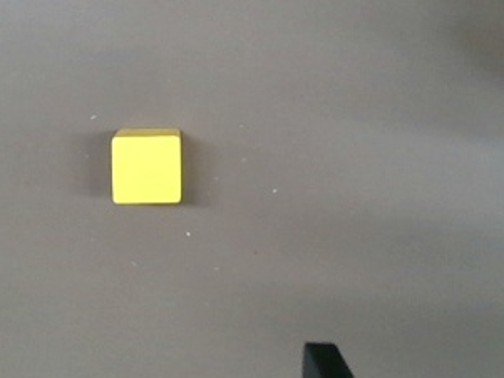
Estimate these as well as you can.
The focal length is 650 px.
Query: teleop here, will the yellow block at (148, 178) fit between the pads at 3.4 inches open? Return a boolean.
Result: true
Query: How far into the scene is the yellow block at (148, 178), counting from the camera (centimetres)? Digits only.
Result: 47.3
